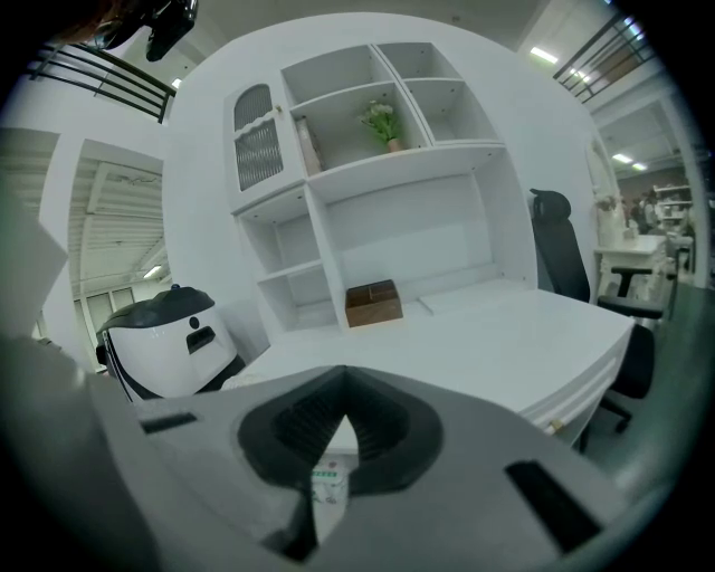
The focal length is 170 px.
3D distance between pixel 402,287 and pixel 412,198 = 0.384 m
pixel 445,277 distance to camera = 0.671 m
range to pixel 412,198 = 0.644 m
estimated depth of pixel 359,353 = 0.399 m
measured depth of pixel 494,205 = 0.535 m
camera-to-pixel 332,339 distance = 0.519 m
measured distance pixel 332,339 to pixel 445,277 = 0.524 m
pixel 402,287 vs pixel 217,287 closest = pixel 402,287
